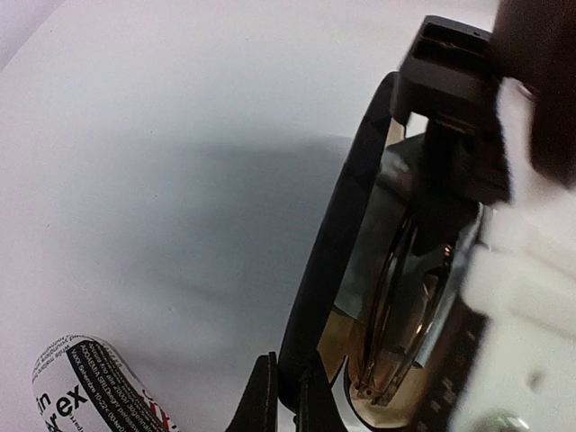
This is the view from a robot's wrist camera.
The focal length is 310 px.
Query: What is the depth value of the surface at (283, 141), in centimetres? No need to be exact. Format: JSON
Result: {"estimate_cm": 20}
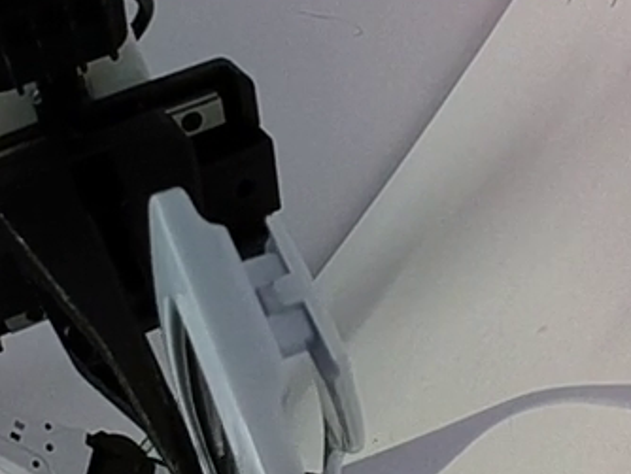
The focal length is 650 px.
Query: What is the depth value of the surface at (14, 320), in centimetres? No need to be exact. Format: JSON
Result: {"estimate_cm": 18}
